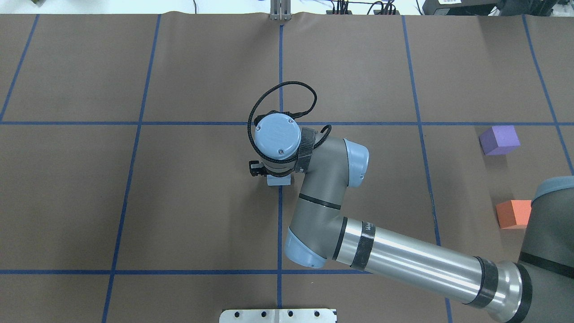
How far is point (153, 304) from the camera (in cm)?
72.9
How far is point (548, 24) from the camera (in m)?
1.04
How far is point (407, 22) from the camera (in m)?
1.03
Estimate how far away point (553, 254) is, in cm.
46.2
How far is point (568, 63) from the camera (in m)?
0.98
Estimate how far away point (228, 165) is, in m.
0.85
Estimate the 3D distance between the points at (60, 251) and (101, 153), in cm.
26.3
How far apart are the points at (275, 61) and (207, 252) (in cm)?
59.3
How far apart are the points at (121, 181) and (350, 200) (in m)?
0.61
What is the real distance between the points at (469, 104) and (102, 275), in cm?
109.0
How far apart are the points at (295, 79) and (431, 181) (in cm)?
48.6
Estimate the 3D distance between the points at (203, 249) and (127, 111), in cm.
46.0
